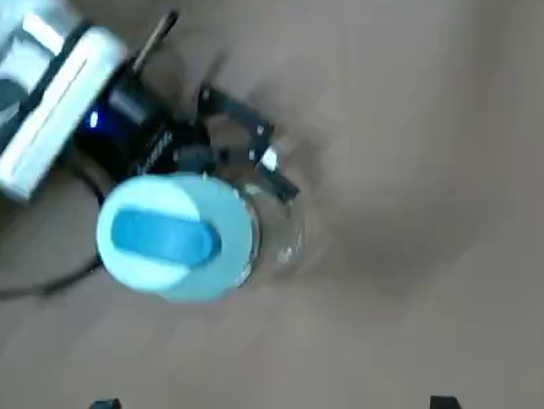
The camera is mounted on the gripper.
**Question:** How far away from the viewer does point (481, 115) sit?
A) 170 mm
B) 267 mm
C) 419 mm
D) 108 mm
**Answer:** C) 419 mm

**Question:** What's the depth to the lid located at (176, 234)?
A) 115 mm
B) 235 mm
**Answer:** B) 235 mm

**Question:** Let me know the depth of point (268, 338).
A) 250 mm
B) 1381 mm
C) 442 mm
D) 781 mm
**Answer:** C) 442 mm

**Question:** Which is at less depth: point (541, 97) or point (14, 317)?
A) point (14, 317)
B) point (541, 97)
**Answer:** B) point (541, 97)

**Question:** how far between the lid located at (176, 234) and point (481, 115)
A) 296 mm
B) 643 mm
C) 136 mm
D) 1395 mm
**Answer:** A) 296 mm

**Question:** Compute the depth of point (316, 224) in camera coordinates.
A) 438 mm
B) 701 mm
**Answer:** A) 438 mm

